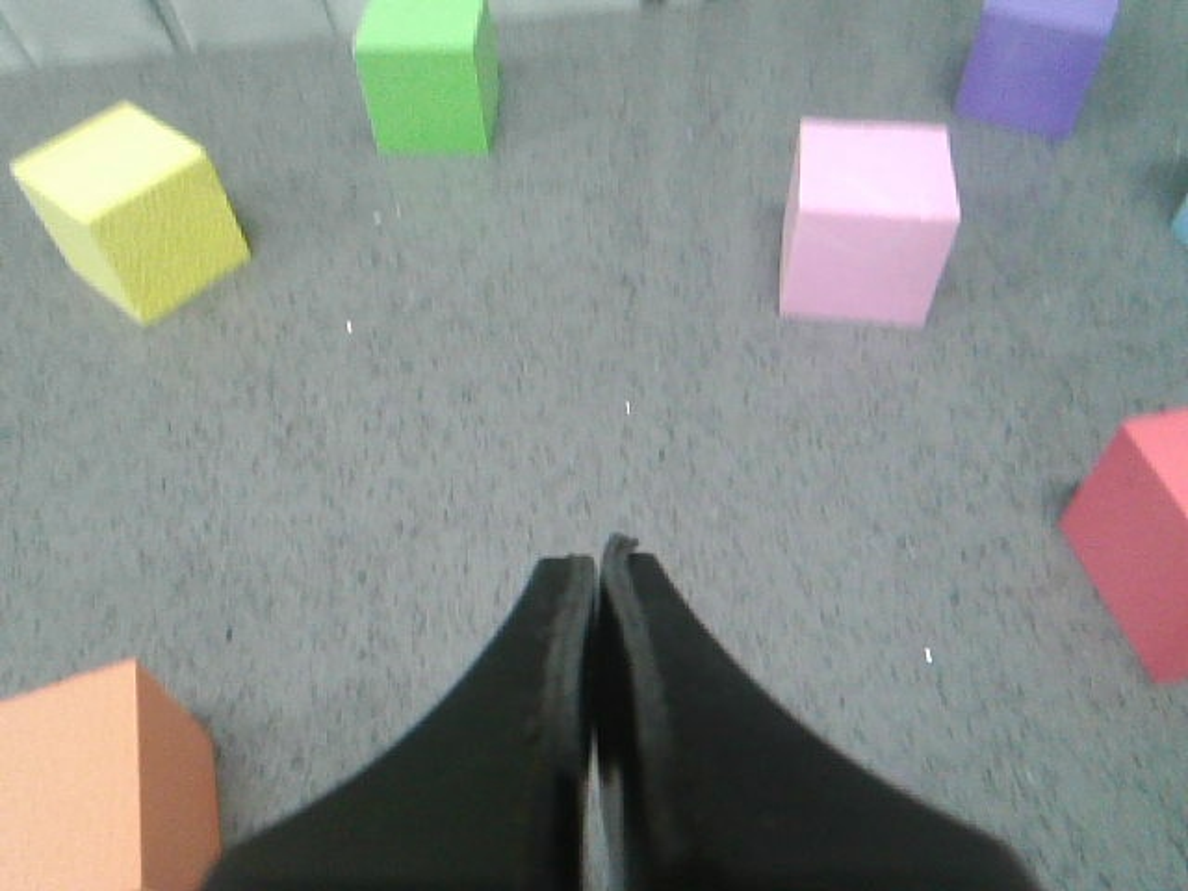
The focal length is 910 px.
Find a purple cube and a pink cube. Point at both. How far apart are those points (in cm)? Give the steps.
Purple cube: at (1036, 54), depth ~ 45.8 cm
Pink cube: at (873, 218), depth ~ 36.1 cm
Difference in the image plane ~ 14.9 cm
Depth difference = 45.8 - 36.1 = 9.7 cm
Straight-line distance = sqrt(difference in the image plane**2 + depth difference**2) = sqrt(14.9**2 + 9.7**2) = 17.8 cm
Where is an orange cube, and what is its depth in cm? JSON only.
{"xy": [108, 806], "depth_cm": 22.5}
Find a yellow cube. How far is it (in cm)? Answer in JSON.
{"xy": [125, 193], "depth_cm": 38.4}
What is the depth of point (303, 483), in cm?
36.0
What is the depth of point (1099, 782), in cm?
27.8
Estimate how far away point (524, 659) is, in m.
0.090
